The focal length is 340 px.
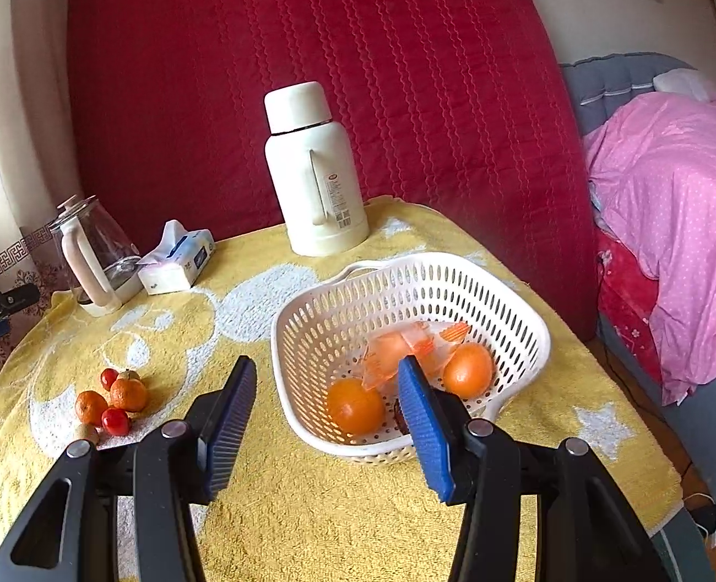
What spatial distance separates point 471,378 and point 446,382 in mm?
18

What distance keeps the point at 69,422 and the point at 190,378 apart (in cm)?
17.4

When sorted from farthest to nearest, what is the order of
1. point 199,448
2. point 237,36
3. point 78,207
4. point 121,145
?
point 121,145 > point 237,36 > point 78,207 > point 199,448

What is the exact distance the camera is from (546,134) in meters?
0.895

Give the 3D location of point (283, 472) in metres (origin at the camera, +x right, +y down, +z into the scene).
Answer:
(-0.049, 0.129, 0.211)

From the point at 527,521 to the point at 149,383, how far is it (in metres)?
0.367

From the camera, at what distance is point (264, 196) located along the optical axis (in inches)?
37.43

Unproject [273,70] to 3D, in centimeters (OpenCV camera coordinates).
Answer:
(-23.8, -65.9, 83.6)

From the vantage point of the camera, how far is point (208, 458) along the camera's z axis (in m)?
0.070

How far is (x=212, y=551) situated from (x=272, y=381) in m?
0.163

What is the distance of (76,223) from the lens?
0.389 meters

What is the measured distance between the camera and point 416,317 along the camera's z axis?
0.991ft

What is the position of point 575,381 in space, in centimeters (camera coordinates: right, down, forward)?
(17.8, 7.4, 22.7)

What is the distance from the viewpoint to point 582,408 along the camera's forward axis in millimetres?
204

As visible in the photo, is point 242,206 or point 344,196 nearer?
point 344,196

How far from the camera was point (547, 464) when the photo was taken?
7.1 cm

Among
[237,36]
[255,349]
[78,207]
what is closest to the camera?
[255,349]

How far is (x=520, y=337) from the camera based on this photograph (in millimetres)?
210

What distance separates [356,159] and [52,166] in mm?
1016

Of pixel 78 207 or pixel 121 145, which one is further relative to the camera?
pixel 121 145

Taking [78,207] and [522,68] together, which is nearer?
[78,207]

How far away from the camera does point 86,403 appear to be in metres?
0.245

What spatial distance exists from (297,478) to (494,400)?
0.142m
